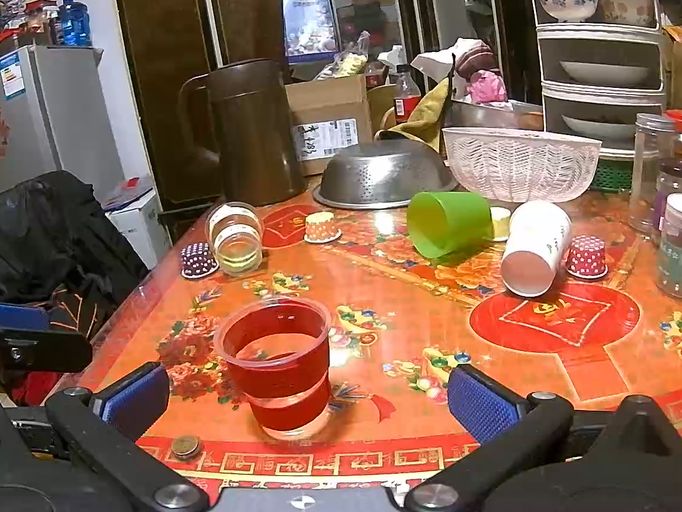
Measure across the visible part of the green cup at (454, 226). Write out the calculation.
Actual span ≈ 10.0 cm
Edge pixels: (407, 230), (493, 223)
Span in pixels = √((493 - 407)² + (230 - 223)²) = 86 px
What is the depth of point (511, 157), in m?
0.486
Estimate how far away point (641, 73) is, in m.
0.491
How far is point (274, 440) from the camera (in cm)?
28.2
